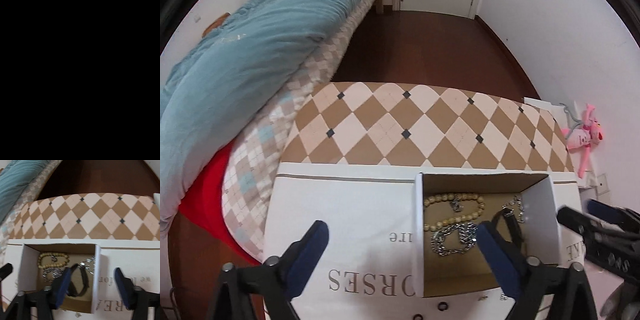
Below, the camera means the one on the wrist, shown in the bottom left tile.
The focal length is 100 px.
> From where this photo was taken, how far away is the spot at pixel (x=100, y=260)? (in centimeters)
21.8 cm
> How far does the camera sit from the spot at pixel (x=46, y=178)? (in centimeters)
54.8 cm
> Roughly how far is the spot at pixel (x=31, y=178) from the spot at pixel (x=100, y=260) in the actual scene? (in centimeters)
55.9 cm
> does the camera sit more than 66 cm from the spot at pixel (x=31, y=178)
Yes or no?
no
